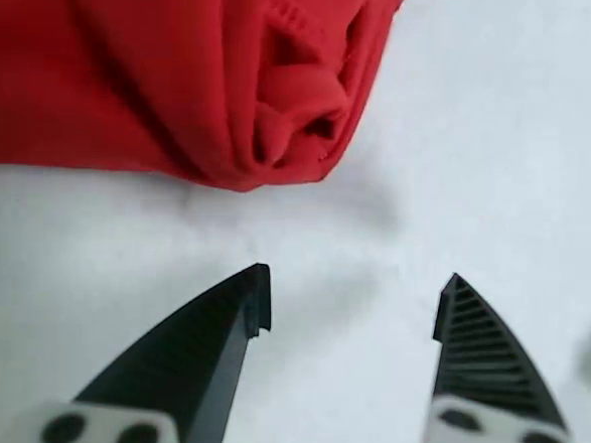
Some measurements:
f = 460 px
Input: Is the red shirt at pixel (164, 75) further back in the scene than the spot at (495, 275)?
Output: No
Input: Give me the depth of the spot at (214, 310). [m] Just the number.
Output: 0.108
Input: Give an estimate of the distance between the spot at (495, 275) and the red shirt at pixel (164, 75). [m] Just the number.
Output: 0.113
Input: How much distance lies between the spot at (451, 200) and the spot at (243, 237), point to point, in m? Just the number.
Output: 0.063
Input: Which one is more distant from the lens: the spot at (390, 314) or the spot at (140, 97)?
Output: spot at (390, 314)
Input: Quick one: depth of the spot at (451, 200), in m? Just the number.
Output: 0.137
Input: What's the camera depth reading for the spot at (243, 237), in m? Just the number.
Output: 0.140
